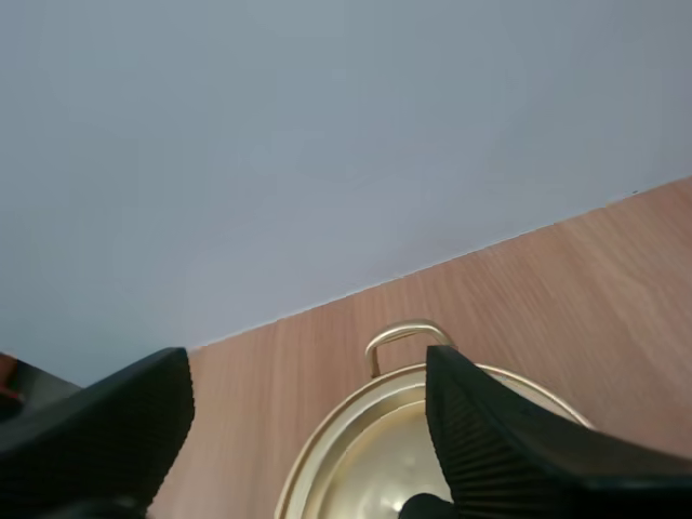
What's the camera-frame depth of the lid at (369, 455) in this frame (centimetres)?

Somewhere near 22.5 centimeters.

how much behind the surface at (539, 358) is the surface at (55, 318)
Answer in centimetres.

By about 9.8 centimeters.

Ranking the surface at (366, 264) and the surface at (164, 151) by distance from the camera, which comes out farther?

The surface at (366, 264) is the farther one.

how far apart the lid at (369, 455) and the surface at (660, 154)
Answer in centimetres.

Looks like 30.6 centimeters.

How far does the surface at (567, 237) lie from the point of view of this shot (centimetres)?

About 34.4 centimeters from the camera.

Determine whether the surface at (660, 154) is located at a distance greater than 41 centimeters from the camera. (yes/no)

No

